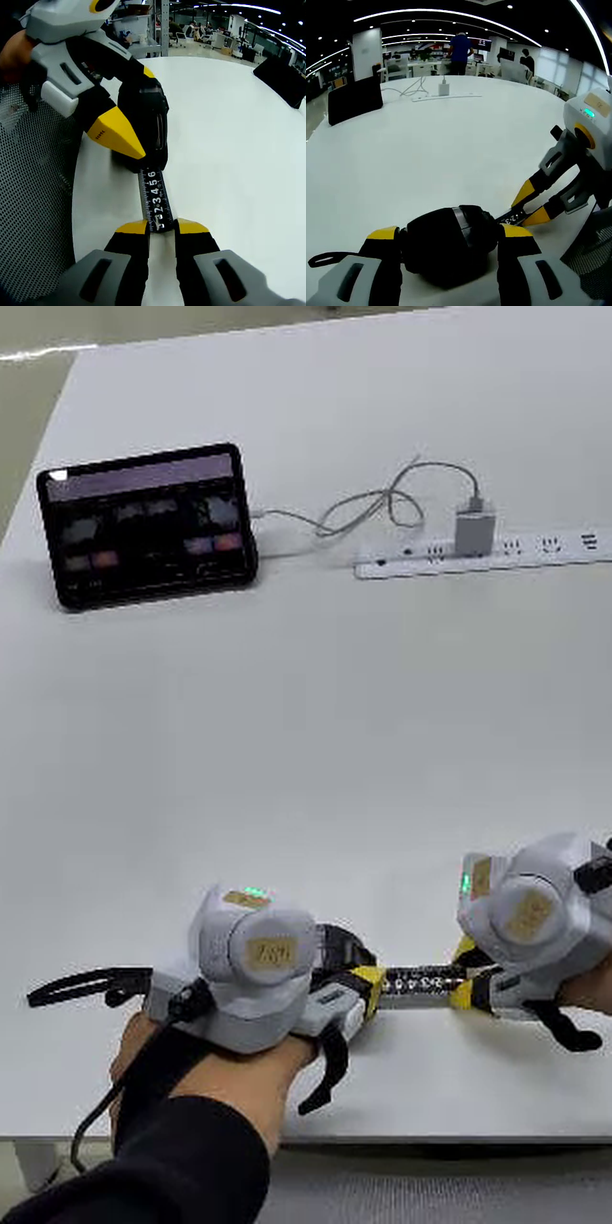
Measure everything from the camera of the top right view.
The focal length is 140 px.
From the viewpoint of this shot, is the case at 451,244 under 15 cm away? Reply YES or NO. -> YES
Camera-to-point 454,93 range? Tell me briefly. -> I'd estimate 56.0 cm.
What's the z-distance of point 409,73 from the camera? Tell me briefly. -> Somewhere near 265.0 cm.
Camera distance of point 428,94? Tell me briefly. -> Estimated at 53.0 cm.
